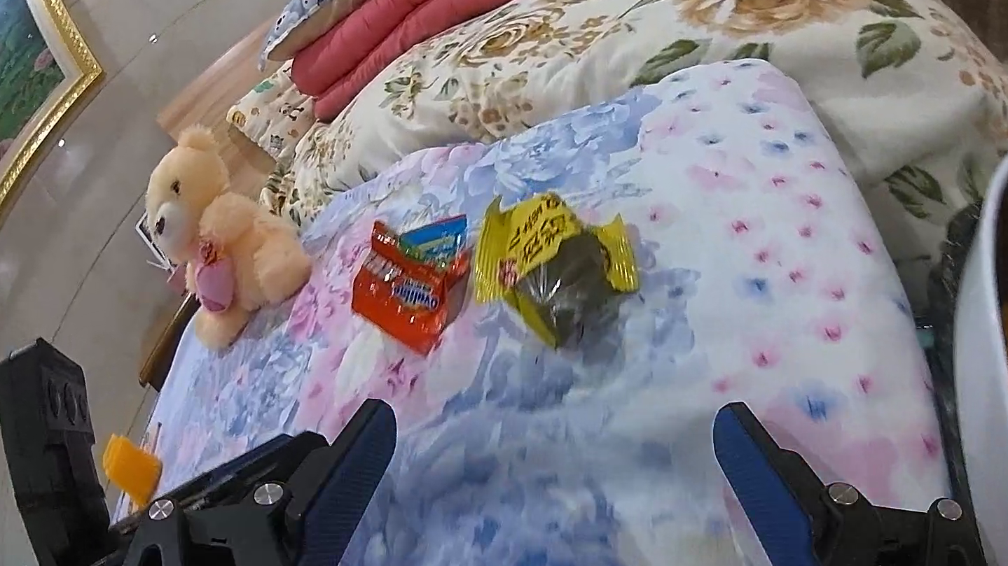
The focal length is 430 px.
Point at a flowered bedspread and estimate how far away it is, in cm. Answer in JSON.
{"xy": [551, 548], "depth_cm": 12.2}
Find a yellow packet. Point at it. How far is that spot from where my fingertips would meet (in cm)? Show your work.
Where the fingertips would meet: at (555, 404), depth ≈ 12.9 cm
Yellow packet: at (555, 267), depth ≈ 15.3 cm
Forward = object depth − fingertip depth = 15.3 − 12.9 = 2.4 cm
Right of the fingertips ≈ 0.0 cm
Down from the fingertips ≈ -4.3 cm
Total distance = √(forward² + right² + down²) = √(2.4² + 0.0² + (-4.3)²) = 4.9 cm
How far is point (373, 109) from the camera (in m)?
0.637
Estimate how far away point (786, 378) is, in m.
0.120
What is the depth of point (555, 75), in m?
0.417
